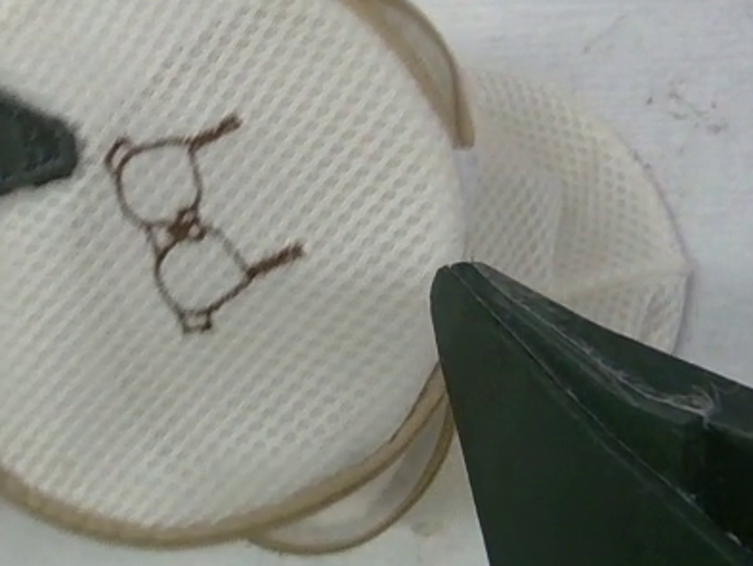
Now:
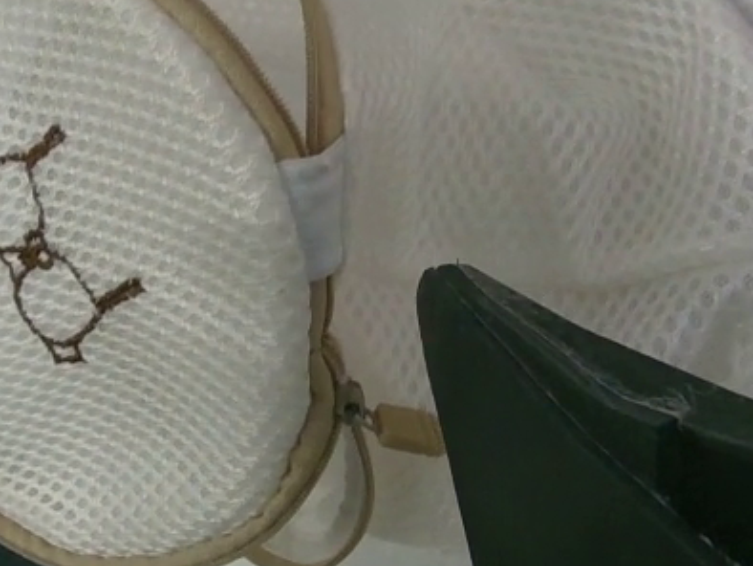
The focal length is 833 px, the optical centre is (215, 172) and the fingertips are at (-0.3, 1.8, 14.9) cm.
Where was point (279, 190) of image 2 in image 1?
[454, 173]
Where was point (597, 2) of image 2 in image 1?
[527, 119]
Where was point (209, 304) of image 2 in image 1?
[373, 267]
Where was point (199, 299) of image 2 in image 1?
[364, 262]
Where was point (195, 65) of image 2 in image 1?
[392, 71]
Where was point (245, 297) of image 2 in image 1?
[411, 261]
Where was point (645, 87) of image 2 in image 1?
[562, 175]
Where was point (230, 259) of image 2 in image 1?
[403, 228]
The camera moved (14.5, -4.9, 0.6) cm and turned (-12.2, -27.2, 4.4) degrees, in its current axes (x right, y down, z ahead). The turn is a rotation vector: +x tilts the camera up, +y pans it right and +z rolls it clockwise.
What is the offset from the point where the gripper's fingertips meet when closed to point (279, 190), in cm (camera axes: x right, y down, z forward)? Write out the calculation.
Match in image 1: (454, 173)
Lens distortion: small
Without the rotation = (454, 173) rotated by (12.2, 27.2, -4.4) degrees = (1007, -85)
Shift in x = 1007 - 279 = 728 px
Pixels from centre = 1007 - 215 = 792 px
Depth = (focal length * move right - pixels from centre * move ahead) / shift = (833 * 14.5 - 792 * 0.6) / 728 = (12078.5 - 475.2) / 728 = 11603.3 / 728 = 15.9 cm
Right of the camera = (x - centre x) * depth / focal length = (279 - 215) * 15.9 / 833 = 1.2 cm
Down from the camera = (y - centre y) * depth / focal length = (190 - 172) * 15.9 / 833 = 0.3 cm
Offset = (right, down, depth) - fingertips = (1.2, 0.3, 15.9) - (-0.3, 1.8, 14.9) = (1.5, -1.5, 1.0) cm
If I closed now, would that point be between the fingertips? no
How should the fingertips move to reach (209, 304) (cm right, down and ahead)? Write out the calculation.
Match in image 1: (373, 267)
Lens distortion: small
Without the rotation = (373, 267) rotated by (12.2, 27.2, -4.4) degrees = (867, 53)
Shift in x = 867 - 209 = 658 px
Pixels from centre = 867 - 215 = 652 px
Depth = (focal length * move right - pixels from centre * move ahead) / shift = (833 * 14.5 - 652 * 0.6) / 658 = (12078.5 - 391.2) / 658 = 11687.3 / 658 = 17.8 cm
Right of the camera = (x - centre x) * depth / focal length = (209 - 215) * 17.8 / 833 = -0.1 cm
Down from the camera = (y - centre y) * depth / focal length = (304 - 172) * 17.8 / 833 = 2.8 cm
Offset = (right, down, depth) - fingertips = (-0.1, 2.8, 17.8) - (-0.3, 1.8, 14.9) = (0.2, 1.0, 2.9) cm
If I closed now, would that point be between the fingertips? no
